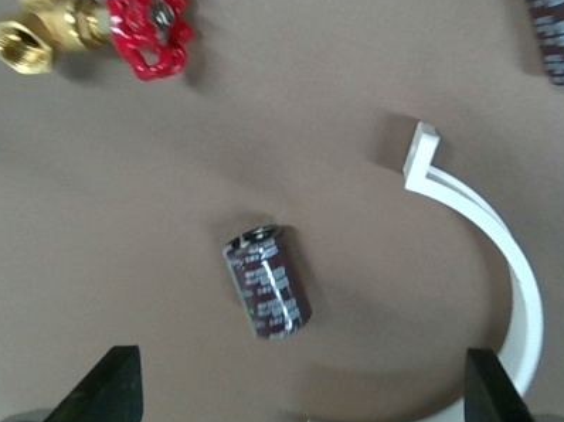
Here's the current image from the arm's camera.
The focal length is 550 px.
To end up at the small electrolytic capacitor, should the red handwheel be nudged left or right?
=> right
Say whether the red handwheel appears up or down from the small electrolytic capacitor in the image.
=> up
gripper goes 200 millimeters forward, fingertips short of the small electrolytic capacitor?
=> nope
